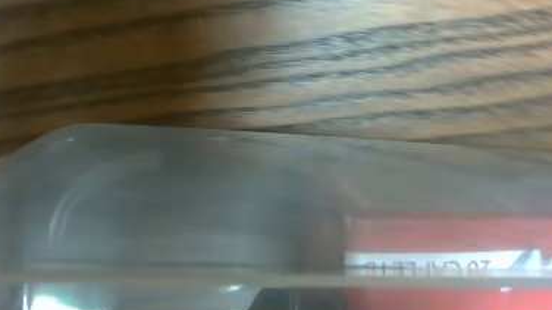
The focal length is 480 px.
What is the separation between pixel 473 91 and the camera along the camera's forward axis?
10.9 centimetres

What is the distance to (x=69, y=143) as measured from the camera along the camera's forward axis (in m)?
0.103

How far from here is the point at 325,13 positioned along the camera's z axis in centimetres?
10.1

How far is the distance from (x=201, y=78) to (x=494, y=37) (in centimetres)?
6.6

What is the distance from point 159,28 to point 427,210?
0.244 ft

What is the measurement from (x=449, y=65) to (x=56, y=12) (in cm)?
8.4

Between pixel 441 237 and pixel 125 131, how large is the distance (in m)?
0.078

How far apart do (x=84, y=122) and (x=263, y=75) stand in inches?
1.55

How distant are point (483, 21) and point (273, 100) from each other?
0.050 m

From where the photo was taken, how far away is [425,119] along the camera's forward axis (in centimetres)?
11.0

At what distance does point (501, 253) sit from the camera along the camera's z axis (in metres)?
0.118

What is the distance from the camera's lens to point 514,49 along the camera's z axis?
0.107 metres

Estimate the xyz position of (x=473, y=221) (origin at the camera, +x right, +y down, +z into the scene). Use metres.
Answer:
(0.049, 0.016, 0.116)

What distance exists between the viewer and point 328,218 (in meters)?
0.113

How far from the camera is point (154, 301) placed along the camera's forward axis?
11.3 cm

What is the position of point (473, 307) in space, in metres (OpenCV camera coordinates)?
(0.048, 0.037, 0.114)

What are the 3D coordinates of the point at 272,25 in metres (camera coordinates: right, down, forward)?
(-0.001, -0.027, 0.100)

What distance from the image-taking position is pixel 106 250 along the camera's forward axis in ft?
0.360
